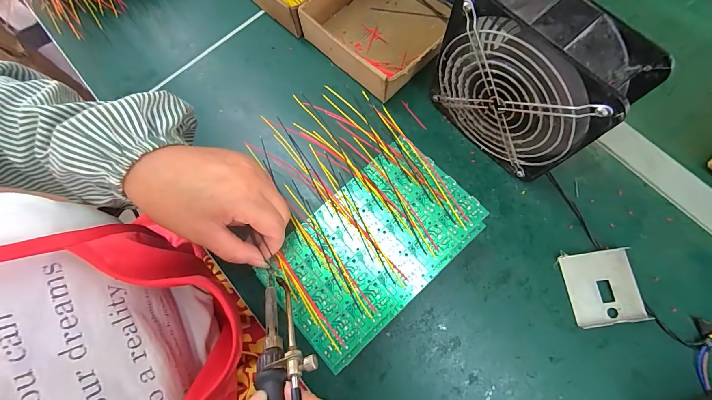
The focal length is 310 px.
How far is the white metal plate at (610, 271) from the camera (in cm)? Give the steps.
Edge pixels: (593, 251), (615, 324)
Physical size: about 7.5 cm
Size in the image = sqrt((615 - 593)^2 + (324 - 251)^2) = 76 px
Depth = focal length * physical size / size in the image = 310 * 7.5 / 76 = 30.6 cm
